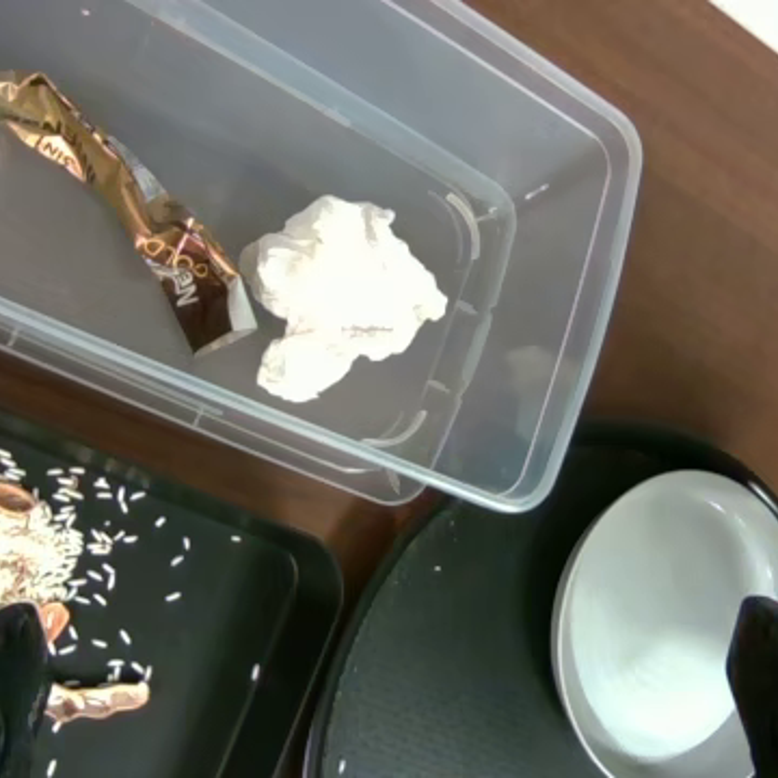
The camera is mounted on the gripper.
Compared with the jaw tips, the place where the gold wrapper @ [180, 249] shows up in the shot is higher.
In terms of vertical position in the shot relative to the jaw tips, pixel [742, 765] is further down.
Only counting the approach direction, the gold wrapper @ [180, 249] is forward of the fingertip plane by 0.23 m.
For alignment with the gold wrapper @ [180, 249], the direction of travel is left.
